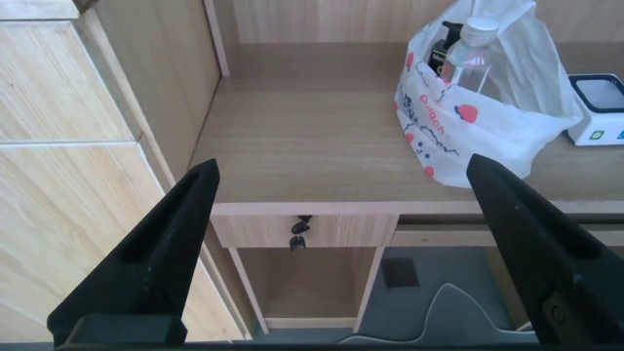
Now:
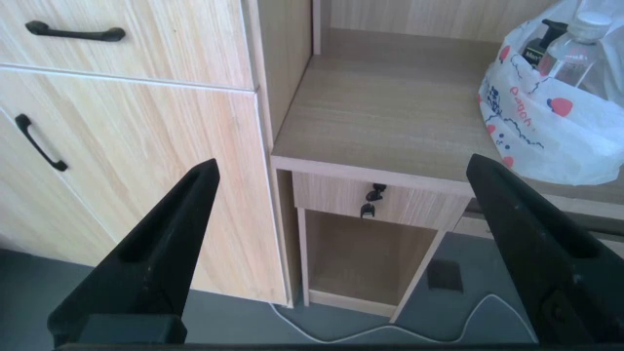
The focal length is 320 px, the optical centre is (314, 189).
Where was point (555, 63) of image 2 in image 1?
[455, 71]
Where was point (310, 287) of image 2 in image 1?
[265, 315]
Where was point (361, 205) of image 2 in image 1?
[289, 238]
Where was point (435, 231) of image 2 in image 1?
[374, 247]
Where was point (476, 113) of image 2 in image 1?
[395, 122]
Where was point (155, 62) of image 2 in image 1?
out of view
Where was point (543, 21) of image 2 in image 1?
[443, 23]
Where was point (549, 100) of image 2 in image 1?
[456, 108]
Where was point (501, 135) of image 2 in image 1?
[420, 143]
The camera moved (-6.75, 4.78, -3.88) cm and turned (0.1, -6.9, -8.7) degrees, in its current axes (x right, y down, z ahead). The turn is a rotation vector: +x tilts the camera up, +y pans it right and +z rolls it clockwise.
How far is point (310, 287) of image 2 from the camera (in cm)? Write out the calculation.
Match in image 1: (265, 315)
Lens distortion: small
With the camera's turn undone = (265, 315) rotated by (-0.1, 6.9, 8.7) degrees = (286, 308)
Shift in x = 286 - 310 = -24 px
Pixels from centre = 286 - 314 = -28 px
Depth = (focal length × move right - pixels from centre × move ahead) / shift = (320 × (-6.75) - (-28) × (-3.88)) / (-24) = (-2160 - 108.64) / (-24) = -2268.64 / (-24) = 94.5 cm
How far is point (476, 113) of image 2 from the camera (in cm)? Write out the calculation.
Match in image 1: (395, 122)
Lens distortion: small
With the camera's turn undone = (395, 122) rotated by (-0.1, 6.9, 8.7) degrees = (447, 136)
Shift in x = 447 - 476 = -29 px
Pixels from centre = 447 - 314 = 133 px
Depth = (focal length × move right - pixels from centre × move ahead) / shift = (320 × (-6.75) - 133 × (-3.88)) / (-29) = (-2160 - (-516.04)) / (-29) = -1643.96 / (-29) = 56.7 cm
